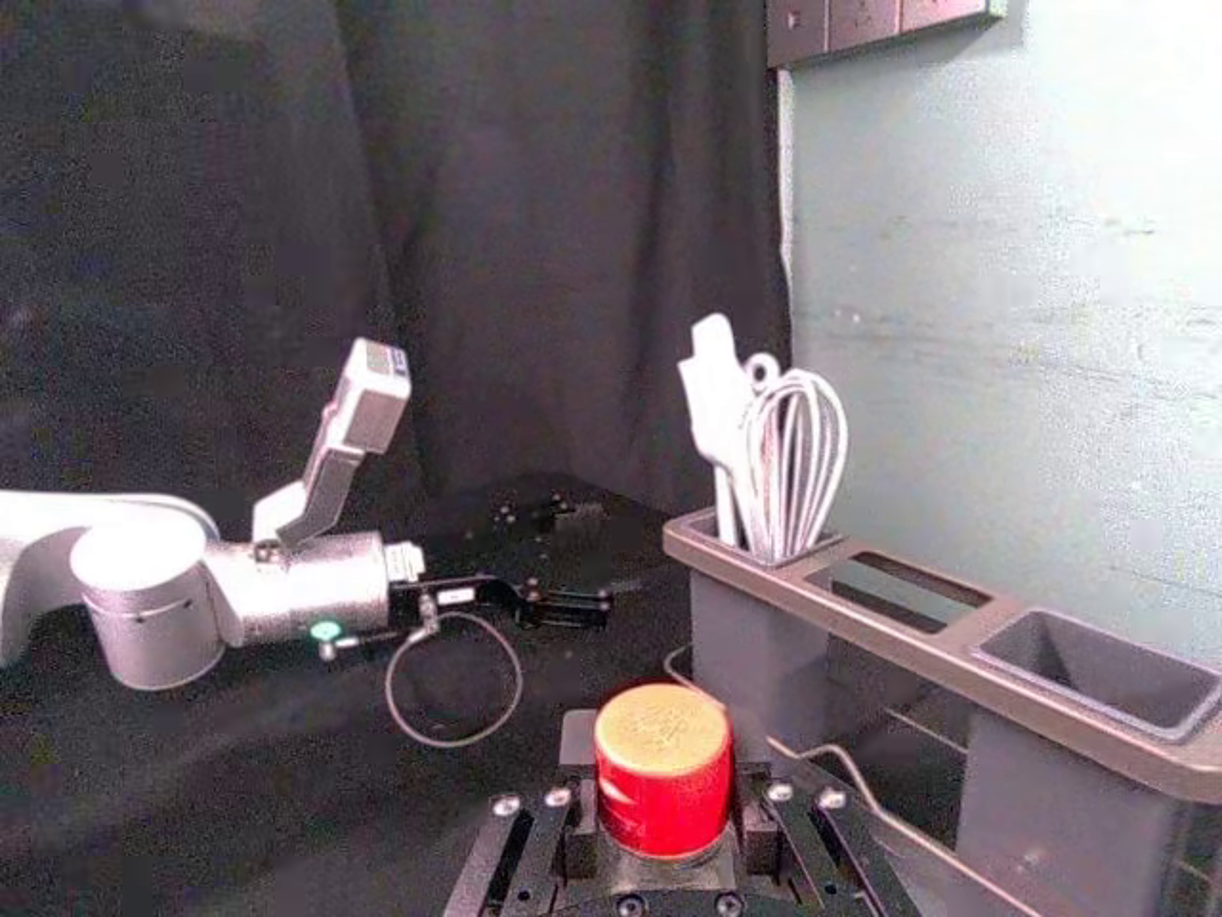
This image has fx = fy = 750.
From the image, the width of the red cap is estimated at 25 millimeters.
